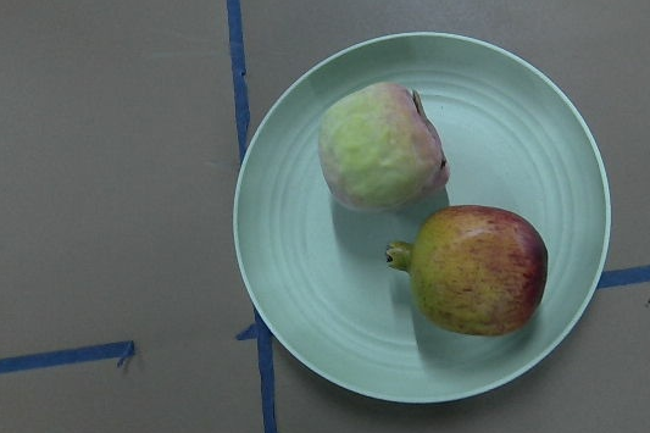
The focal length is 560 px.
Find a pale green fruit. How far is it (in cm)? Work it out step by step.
Pixel: (382, 159)
Edges: (355, 91), (401, 207)
Size in pixels = √((401 - 355)² + (207 - 91)²) = 125 px
True size ≈ 6.8 cm
Depth = focal length × true size / size in pixels = 560 × 6.8 / 125 = 30.5 cm
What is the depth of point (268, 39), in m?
0.403
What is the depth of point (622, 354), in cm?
34.4
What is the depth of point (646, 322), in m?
0.345
